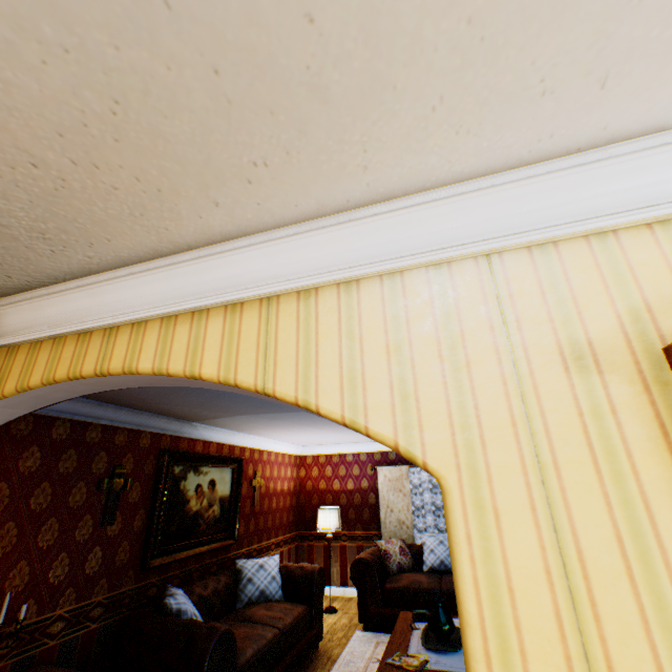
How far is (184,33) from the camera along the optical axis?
726 mm

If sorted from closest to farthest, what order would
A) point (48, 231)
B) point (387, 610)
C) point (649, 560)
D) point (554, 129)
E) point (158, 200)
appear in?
point (649, 560)
point (554, 129)
point (158, 200)
point (48, 231)
point (387, 610)

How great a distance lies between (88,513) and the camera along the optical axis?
360 centimetres

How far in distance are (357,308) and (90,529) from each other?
13.8 ft

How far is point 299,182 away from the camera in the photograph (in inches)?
43.0

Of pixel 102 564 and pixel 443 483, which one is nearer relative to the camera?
pixel 443 483

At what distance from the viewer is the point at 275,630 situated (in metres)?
4.11

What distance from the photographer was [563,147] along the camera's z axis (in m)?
1.00

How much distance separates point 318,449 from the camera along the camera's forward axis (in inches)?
344

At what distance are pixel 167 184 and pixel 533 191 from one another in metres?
1.17

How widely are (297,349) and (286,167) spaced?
1.95 ft

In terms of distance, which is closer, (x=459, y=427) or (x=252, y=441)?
(x=459, y=427)

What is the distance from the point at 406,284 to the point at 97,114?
1003 millimetres

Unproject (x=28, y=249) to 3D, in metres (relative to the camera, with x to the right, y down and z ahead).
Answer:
(-1.25, -0.35, 1.36)

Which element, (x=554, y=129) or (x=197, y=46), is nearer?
(x=197, y=46)

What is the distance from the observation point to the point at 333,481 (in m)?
8.40

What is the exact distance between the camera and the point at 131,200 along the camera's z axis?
1143 mm

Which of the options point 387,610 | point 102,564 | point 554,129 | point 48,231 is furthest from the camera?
point 387,610

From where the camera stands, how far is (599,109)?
901mm

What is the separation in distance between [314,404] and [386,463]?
7736mm

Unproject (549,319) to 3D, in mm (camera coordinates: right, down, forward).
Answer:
(627, -48, 986)

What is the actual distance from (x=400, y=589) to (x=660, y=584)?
20.7 ft

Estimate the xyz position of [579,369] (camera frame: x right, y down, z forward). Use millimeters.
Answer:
(662, 90, 916)
